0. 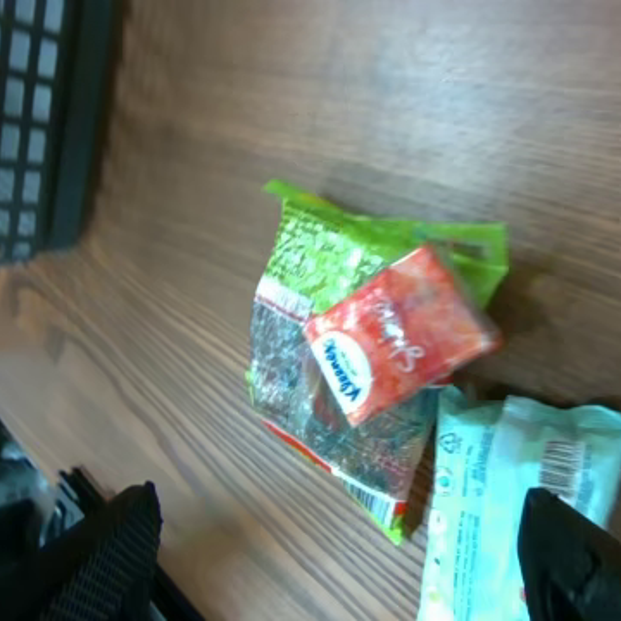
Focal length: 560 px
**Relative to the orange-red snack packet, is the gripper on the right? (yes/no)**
No

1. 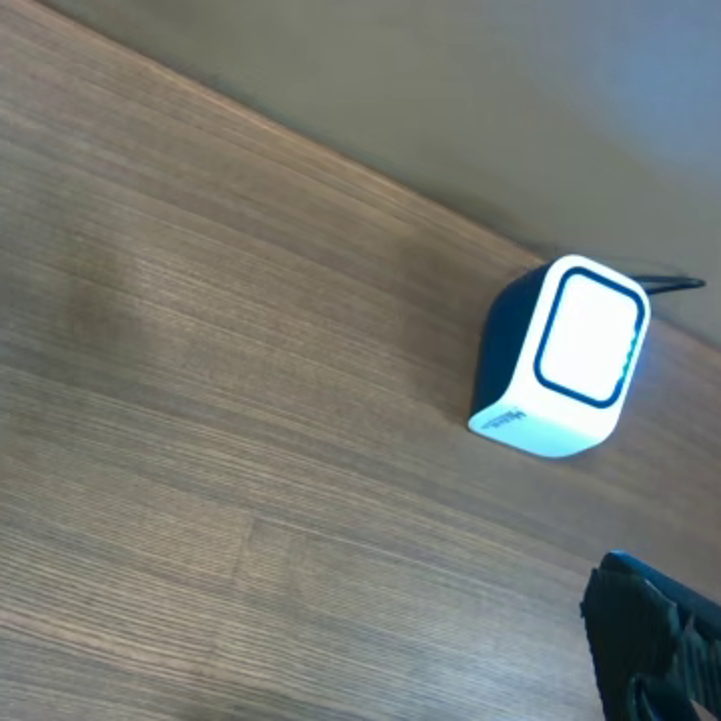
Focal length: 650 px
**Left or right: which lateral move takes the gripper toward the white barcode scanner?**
Right

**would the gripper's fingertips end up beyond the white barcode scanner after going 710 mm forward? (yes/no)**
Yes

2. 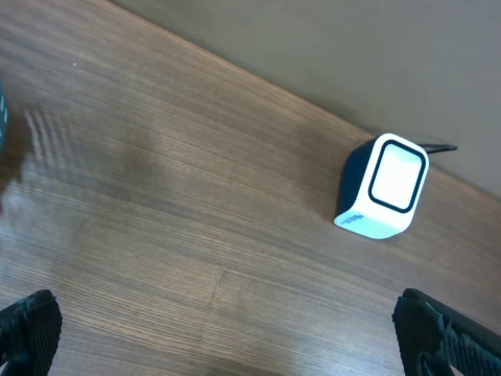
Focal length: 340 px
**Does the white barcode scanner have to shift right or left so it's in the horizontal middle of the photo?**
Left

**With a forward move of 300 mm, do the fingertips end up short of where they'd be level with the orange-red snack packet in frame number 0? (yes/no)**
No

